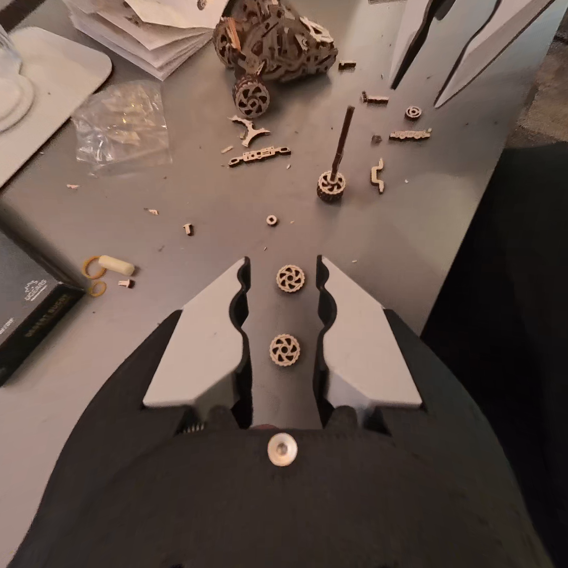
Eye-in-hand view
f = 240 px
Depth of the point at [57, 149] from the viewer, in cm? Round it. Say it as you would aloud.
Twenty-four centimetres.
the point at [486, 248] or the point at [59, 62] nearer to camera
The point at [486, 248].
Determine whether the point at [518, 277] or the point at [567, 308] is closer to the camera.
The point at [567, 308].
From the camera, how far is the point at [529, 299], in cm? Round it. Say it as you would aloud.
Twenty-one centimetres.
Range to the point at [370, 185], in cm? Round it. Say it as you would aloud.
Twenty centimetres.
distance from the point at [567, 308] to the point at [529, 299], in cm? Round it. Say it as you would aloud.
Two centimetres.
